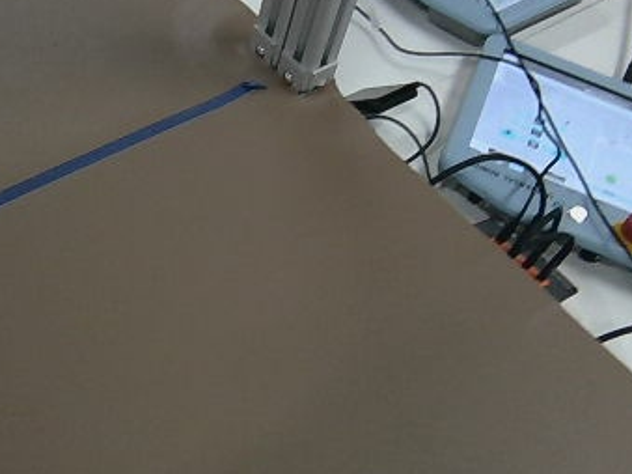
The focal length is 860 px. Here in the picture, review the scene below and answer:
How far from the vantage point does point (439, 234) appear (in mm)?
608

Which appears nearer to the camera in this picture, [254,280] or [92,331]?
[92,331]

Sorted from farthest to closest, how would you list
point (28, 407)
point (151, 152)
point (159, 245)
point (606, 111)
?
point (606, 111) > point (151, 152) > point (159, 245) > point (28, 407)

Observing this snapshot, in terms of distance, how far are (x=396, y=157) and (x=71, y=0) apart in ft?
0.91

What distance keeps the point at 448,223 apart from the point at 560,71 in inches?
13.29

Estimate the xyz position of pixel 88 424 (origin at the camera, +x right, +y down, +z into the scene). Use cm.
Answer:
(-12.4, 10.2, 45.8)

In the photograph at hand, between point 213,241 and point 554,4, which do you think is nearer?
point 213,241

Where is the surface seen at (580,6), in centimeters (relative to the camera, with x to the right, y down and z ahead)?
(29.6, -25.8, 101.5)

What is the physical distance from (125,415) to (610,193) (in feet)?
1.65

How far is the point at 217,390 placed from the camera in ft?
1.61

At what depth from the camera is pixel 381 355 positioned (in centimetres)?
53.5

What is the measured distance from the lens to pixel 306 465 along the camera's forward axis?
47.6cm

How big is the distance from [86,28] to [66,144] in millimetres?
121

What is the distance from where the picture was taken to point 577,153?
0.81 m

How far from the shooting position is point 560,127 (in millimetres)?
828

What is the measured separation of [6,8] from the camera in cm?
64.2

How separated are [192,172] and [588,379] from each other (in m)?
0.29

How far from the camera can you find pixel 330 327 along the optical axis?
1.766 ft

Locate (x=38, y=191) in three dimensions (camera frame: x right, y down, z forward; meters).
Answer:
(-0.179, -0.030, 0.546)

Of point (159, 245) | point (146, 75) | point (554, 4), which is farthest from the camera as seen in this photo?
point (554, 4)

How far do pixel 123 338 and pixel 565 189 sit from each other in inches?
17.46

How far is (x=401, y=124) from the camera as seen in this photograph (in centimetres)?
75.0

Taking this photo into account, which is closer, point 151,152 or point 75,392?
point 75,392
